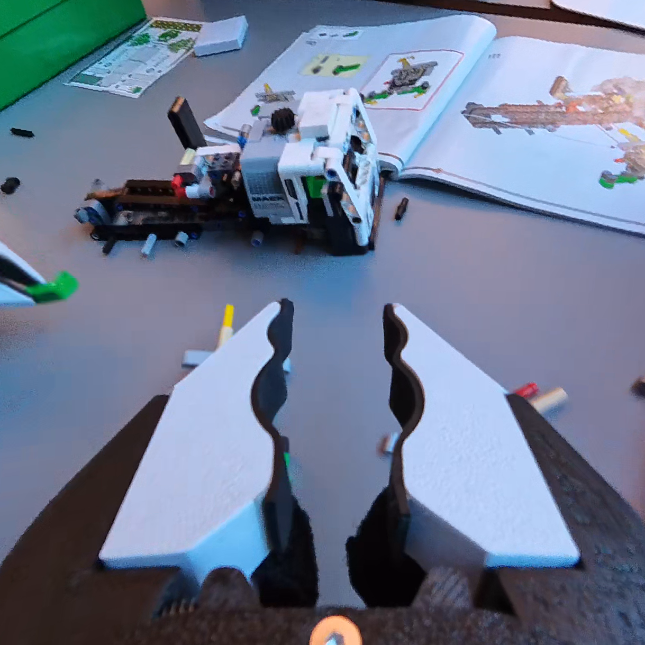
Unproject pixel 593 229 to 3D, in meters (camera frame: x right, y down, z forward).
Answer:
(0.156, -0.051, 0.240)

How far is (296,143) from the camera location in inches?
9.25

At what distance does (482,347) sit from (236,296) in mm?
149

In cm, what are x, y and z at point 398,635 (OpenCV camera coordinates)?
(0.9, 3.7, 4.7)

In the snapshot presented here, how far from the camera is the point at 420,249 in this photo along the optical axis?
26.0cm

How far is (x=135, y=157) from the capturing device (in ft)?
1.259

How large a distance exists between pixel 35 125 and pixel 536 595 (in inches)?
22.02

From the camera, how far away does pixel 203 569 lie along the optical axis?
0.062 m

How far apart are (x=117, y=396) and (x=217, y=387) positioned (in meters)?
0.177

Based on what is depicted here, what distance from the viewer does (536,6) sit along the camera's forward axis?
39.0cm

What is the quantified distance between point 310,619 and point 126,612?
25 millimetres

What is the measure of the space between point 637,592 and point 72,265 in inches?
13.96

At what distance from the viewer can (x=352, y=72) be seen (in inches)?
14.91

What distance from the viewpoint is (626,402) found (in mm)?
182

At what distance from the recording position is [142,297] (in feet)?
0.938

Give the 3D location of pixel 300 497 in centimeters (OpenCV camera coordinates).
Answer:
(-0.9, 8.1, 19.0)

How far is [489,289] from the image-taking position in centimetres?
23.3
